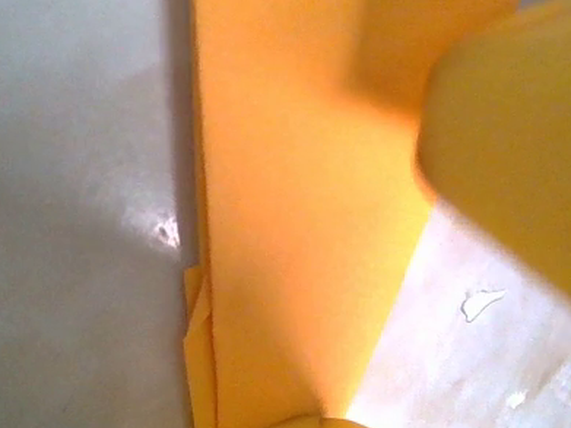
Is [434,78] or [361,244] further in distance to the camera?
[361,244]

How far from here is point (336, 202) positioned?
0.074 metres

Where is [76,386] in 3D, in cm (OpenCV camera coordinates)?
(-2.2, 1.8, 6.1)

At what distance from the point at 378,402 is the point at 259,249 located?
50mm

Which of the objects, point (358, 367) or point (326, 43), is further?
point (358, 367)

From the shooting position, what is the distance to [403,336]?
10.1cm

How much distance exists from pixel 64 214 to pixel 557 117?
45 mm

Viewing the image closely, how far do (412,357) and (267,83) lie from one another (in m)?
0.065

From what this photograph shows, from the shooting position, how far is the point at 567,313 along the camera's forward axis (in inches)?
6.05

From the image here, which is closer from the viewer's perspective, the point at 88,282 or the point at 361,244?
the point at 88,282

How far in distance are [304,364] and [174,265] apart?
0.095 ft

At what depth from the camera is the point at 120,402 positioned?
6.6 centimetres

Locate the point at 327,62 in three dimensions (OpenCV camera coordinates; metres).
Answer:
(0.005, -0.017, 0.066)

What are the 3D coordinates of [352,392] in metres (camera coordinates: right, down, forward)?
(0.011, 0.029, 0.093)

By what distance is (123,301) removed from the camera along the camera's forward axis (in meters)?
0.062

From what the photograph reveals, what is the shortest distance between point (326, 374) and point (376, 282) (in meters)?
0.016

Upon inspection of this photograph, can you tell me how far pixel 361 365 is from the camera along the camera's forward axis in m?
0.093

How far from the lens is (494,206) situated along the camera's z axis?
55mm

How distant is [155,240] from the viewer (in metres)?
0.062

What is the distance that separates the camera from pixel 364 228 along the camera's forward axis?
0.080 m

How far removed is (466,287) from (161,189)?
0.072m
